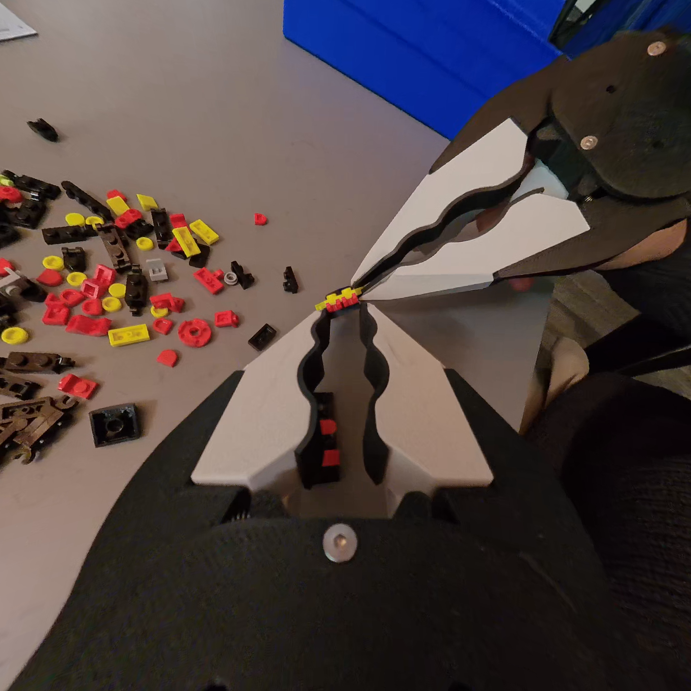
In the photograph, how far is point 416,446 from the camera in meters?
0.072

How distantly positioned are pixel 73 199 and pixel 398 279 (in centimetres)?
19.0

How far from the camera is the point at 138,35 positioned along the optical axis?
0.754 ft

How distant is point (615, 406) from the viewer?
0.262m

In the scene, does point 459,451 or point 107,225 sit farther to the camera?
point 107,225

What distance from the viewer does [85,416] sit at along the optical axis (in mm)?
131

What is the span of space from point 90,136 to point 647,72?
0.291 m

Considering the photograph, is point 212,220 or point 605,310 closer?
point 212,220

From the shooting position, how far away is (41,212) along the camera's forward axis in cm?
15.5

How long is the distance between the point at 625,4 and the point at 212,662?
2032mm

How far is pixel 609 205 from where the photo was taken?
0.390 ft

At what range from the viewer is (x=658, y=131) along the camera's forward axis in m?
0.113

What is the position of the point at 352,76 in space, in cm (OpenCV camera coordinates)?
(0.7, -28.7, 30.8)

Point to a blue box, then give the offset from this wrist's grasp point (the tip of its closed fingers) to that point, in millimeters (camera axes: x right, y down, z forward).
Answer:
[411,56], offset (64, -264, 126)

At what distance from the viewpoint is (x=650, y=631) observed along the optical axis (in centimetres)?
12.6

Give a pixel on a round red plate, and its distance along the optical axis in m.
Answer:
[194, 332], 0.161 m

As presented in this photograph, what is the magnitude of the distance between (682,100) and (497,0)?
16.19 inches

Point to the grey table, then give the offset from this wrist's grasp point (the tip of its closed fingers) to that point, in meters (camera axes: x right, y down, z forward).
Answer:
(261, 149), offset (-0.066, -0.141, 0.077)

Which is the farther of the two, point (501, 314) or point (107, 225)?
point (501, 314)

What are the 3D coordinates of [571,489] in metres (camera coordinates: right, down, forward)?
(0.150, 0.096, 0.192)

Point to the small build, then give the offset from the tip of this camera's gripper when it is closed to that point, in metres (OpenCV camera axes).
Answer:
(338, 300), offset (-0.004, -0.009, 0.001)
